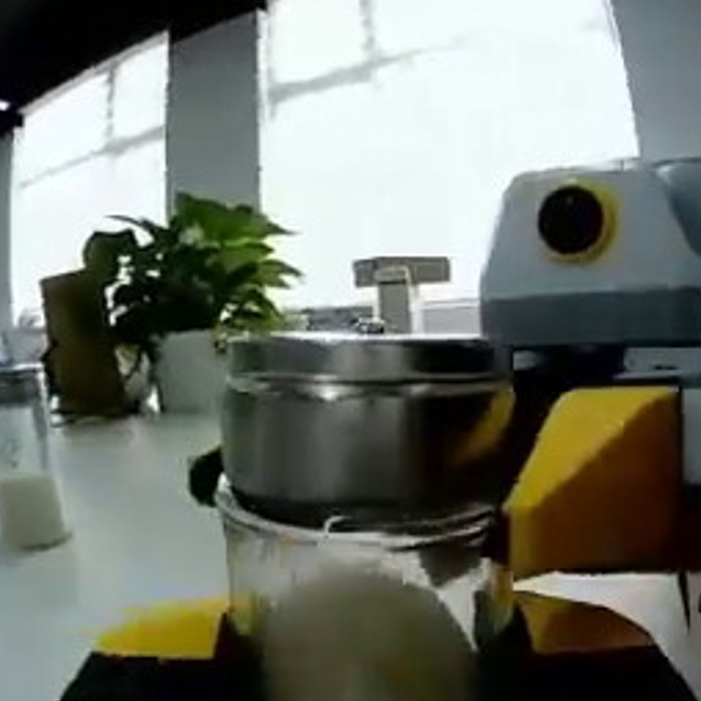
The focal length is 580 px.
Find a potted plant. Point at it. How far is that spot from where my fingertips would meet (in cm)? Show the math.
Where the fingertips would meet: at (366, 568), depth ≈ 12.4 cm
Potted plant: at (189, 280), depth ≈ 90.8 cm
Forward = object depth - fingertip depth = 90.8 - 12.4 = 78.4 cm
Right of the fingertips ≈ -30.5 cm
Down from the fingertips ≈ -15.7 cm
Straight-line distance = sqrt(forward^2 + right^2 + down^2) = sqrt(78.4^2 + (-30.5)^2 + (-15.7)^2) = 85.6 cm
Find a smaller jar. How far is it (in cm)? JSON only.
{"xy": [6, 390], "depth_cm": 31.1}
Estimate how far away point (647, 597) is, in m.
0.23
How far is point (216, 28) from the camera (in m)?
2.75
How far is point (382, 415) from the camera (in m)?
0.07
